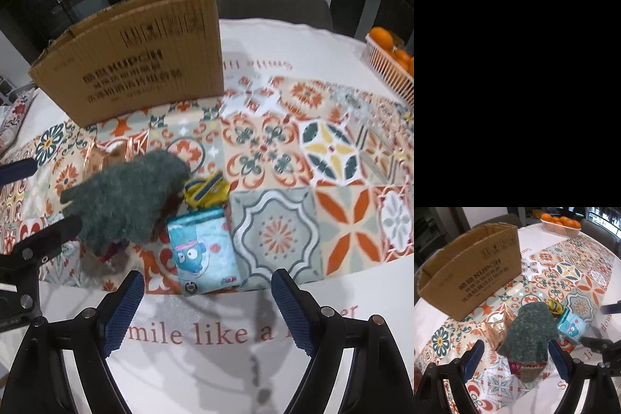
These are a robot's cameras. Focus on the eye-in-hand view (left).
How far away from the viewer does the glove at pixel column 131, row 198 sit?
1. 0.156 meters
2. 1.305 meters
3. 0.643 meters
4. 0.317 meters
1

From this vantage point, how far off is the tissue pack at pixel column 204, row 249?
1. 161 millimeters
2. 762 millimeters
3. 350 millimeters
1

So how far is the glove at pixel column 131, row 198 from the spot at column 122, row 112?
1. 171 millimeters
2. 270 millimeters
1

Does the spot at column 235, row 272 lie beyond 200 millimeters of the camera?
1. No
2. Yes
1

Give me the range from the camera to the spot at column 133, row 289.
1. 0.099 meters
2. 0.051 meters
1

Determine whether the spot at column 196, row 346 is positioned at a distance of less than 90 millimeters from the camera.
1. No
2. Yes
1

